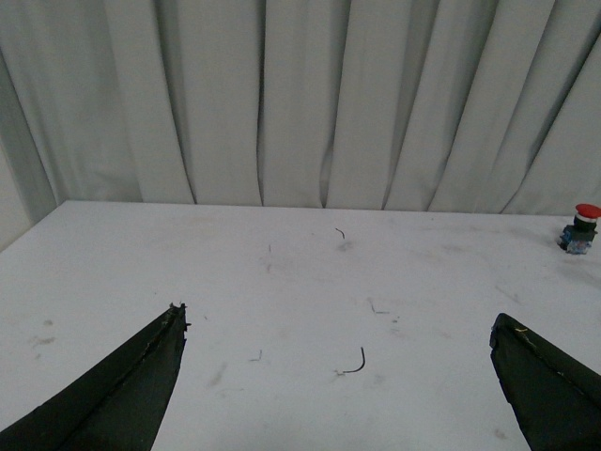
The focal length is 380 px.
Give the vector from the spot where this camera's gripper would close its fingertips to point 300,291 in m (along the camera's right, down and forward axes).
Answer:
(-0.009, 0.060, 0.403)

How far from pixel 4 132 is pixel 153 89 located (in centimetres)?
23.1

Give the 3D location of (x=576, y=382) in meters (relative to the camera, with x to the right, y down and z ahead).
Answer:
(0.055, 0.030, 0.074)

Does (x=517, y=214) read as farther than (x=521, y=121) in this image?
Yes

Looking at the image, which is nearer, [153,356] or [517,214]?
[153,356]

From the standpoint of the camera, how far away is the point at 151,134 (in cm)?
60.2

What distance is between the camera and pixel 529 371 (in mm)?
85

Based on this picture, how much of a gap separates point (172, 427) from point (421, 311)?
0.315 m

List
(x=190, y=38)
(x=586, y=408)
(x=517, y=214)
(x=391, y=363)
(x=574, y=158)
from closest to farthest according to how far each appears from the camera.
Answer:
(x=586, y=408) < (x=391, y=363) < (x=190, y=38) < (x=574, y=158) < (x=517, y=214)

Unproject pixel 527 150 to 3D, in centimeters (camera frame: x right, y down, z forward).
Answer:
(37.9, -13.4, 62.1)

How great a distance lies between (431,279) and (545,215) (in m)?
0.348

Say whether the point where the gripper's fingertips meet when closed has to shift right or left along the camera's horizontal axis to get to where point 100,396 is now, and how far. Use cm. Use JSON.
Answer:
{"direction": "left", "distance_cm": 4.5}

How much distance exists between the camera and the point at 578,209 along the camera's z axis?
58.7 cm

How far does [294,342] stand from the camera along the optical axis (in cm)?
42.8

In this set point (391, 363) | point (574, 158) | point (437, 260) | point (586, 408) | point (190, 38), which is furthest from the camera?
point (574, 158)

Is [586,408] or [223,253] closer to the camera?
[586,408]

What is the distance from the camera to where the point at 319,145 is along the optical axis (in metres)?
0.622

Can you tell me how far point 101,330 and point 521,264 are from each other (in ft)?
1.948

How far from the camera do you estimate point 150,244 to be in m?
0.587

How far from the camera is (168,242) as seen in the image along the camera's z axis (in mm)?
593

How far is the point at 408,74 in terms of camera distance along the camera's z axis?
554 mm

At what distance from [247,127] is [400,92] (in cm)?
24.4

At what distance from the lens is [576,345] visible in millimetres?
440

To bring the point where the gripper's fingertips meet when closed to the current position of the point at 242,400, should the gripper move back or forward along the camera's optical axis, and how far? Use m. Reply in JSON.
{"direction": "forward", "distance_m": 0.259}

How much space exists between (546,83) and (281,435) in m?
0.599

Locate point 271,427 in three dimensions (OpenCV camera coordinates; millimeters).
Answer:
(-26, 179, 339)

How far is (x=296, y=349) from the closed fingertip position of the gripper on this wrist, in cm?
33.7
